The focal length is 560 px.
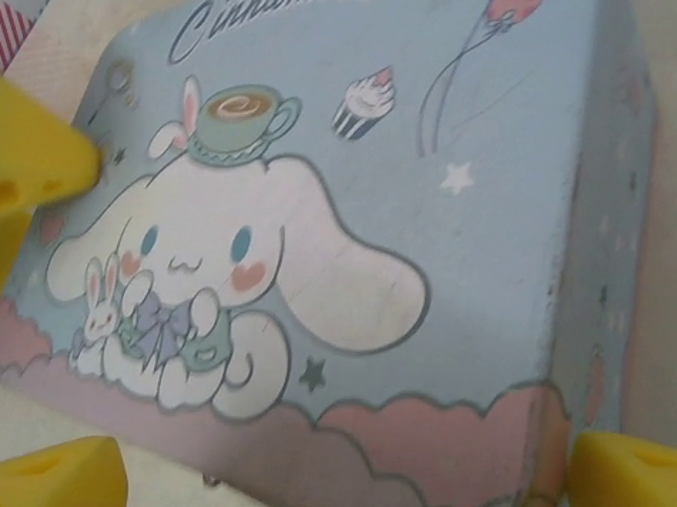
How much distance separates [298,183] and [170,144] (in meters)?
0.052

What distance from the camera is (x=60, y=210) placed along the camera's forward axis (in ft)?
0.563

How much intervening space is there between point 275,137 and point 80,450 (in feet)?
0.239

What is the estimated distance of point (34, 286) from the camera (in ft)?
0.540

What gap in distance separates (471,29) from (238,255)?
64 mm

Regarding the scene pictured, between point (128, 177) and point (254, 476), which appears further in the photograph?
point (128, 177)

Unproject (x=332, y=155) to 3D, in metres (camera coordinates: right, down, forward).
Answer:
(-0.001, -0.019, 0.112)

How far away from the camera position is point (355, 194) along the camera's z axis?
105mm

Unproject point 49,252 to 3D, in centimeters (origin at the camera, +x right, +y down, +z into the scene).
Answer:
(-8.7, 0.0, 16.6)

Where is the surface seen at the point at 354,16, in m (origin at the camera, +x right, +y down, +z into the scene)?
(0.003, -0.053, 0.124)

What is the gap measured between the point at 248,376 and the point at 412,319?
36 mm

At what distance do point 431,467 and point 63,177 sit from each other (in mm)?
131

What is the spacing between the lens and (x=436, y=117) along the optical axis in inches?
3.93

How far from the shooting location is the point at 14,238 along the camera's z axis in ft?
0.694

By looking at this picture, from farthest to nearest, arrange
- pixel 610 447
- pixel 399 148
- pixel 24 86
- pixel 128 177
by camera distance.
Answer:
pixel 24 86 > pixel 128 177 > pixel 399 148 > pixel 610 447

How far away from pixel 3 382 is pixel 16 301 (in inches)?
0.99

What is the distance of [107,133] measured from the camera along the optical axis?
0.566ft

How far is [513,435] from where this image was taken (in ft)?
0.241

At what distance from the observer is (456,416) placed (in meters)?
0.080

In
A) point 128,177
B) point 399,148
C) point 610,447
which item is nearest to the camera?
point 610,447

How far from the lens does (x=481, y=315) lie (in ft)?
0.269

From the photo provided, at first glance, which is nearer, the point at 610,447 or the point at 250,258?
the point at 610,447
